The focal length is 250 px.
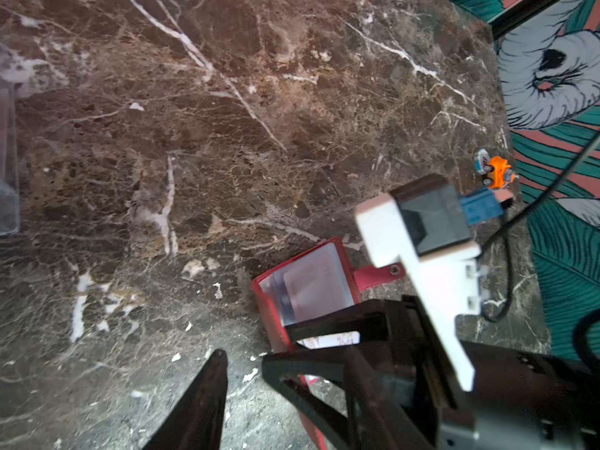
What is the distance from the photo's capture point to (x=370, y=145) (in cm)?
31.1

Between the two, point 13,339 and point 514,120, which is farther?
point 514,120

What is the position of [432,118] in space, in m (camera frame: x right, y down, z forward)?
(0.197, -0.149, 0.388)

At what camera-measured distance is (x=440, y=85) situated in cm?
40.9

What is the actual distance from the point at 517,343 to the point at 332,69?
0.494 m

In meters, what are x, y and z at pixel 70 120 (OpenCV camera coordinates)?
(-0.155, -0.066, 0.159)

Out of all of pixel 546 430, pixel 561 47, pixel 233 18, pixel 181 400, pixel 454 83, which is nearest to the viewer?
pixel 181 400

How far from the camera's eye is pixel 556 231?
54.5cm

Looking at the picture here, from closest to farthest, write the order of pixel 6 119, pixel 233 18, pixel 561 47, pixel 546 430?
pixel 546 430 < pixel 6 119 < pixel 233 18 < pixel 561 47

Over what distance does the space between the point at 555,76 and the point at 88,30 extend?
0.764 m

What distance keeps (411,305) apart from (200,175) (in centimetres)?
18.1

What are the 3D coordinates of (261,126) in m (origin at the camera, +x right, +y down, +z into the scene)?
(-0.037, -0.087, 0.235)

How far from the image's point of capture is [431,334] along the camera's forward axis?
0.145 metres

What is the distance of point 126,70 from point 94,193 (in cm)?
9.1

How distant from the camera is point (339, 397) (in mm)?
249

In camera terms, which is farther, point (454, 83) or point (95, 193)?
point (454, 83)

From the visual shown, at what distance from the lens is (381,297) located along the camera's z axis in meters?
0.294

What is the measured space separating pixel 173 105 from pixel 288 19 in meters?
0.162

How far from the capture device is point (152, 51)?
190 mm

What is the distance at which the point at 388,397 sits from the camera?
0.237 ft

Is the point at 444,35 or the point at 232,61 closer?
the point at 232,61

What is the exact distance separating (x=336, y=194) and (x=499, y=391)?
0.618 feet

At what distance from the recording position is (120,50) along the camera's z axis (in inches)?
7.03
